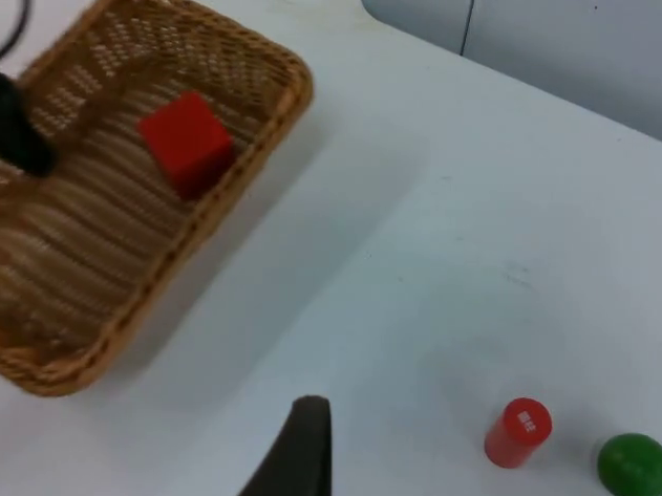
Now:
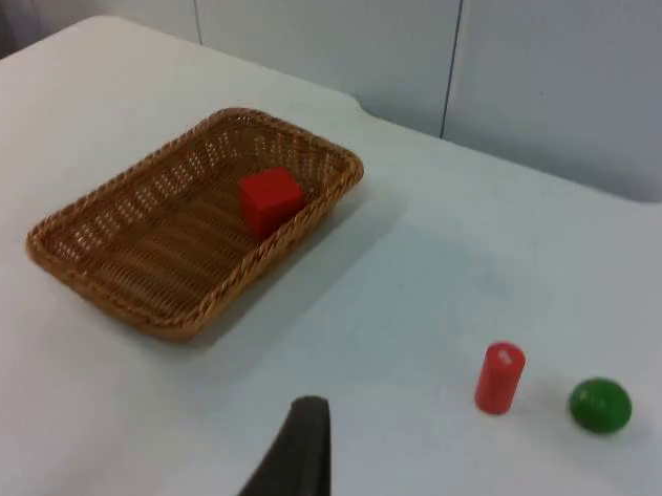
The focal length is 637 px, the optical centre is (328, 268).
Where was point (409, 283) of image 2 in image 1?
[412, 277]
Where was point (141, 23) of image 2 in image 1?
out of view
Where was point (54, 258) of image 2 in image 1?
out of view
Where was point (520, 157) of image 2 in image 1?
[559, 86]
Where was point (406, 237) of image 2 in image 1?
[411, 209]
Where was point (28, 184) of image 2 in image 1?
out of view
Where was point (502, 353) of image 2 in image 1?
[523, 417]
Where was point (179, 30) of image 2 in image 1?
out of view
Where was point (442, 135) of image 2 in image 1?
[462, 52]
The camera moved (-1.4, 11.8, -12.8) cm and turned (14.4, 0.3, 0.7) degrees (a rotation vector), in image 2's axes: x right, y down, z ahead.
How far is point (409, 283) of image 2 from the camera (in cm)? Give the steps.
Same point in image 1: (412, 277)
Lens distortion: small
Without the rotation = (412, 277) rotated by (-14.4, -0.3, -0.7) degrees = (413, 440)
Shift in y = 440 - 283 = 157 px
Pixels from centre = 440 - 268 = 172 px
Depth = (focal length × move down - pixels from centre × move ahead) / shift = (637 × 11.8 - 172 × (-12.8)) / 157 = (7516.6 - (-2201.6)) / 157 = 9718.2 / 157 = 61.9 cm
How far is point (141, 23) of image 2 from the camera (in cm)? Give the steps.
Same point in image 1: out of view, so can't triangulate
Depth by eye ≈ 102.1 cm
